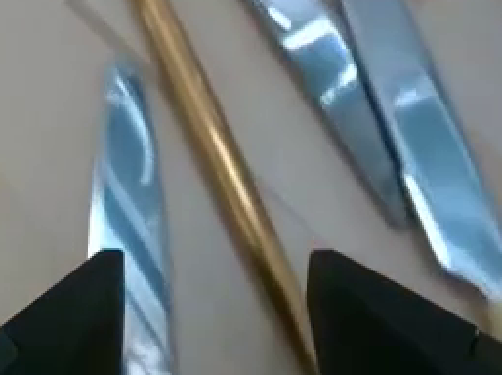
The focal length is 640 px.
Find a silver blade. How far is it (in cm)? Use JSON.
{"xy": [444, 184], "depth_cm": 13.9}
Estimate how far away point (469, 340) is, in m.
0.071
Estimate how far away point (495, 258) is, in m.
0.134
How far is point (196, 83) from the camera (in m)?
0.147
